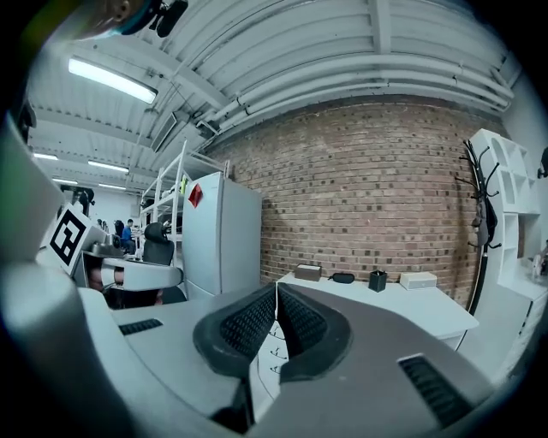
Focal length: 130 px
- Checking: how far is point [261, 142] from my camera right now in centimetres? Just the number.
= 142.3
- Check if point [224, 310] is closer to camera than point [251, 172]. Write 1 for yes and 0 for no.
= 1
- What's the distance from my viewpoint to point [343, 274] in centimetres? Just the number.
= 88.0
- Depth of point [187, 279] from the viewer in centimetres? Just the number.
= 91.6
- Roughly how much farther back than point [344, 146] is point [274, 124] in centimetres? Just the number.
= 36.8
- Straight-line distance, point [187, 279] to point [251, 172] in centimetres? Just the number.
= 127.9
